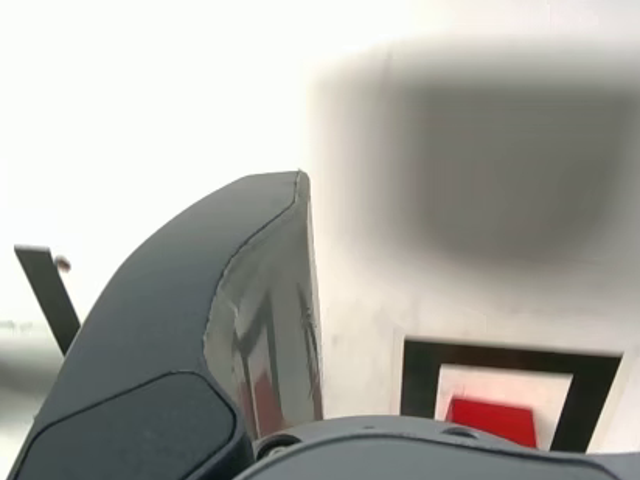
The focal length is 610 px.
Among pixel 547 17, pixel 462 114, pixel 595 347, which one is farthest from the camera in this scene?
pixel 595 347

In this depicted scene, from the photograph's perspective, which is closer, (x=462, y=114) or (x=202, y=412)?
(x=202, y=412)

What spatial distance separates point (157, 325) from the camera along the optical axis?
81 mm

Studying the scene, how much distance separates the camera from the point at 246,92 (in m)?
0.223

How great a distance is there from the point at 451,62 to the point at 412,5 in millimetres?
24

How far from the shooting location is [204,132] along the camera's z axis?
0.777ft

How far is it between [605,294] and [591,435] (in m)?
0.098

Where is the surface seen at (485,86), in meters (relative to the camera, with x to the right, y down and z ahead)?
(0.057, -0.053, 0.209)

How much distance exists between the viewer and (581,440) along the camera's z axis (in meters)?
0.318

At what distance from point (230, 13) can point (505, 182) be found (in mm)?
118

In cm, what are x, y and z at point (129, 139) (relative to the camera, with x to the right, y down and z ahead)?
(-7.7, -4.1, 24.4)

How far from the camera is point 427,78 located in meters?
0.210

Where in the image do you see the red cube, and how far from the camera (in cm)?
(493,417), 30.9 cm

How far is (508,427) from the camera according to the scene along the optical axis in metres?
0.309

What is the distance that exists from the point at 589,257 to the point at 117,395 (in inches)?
8.60

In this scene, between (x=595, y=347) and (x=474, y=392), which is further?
(x=474, y=392)

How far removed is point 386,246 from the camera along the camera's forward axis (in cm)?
25.8

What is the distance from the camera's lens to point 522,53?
0.656 ft
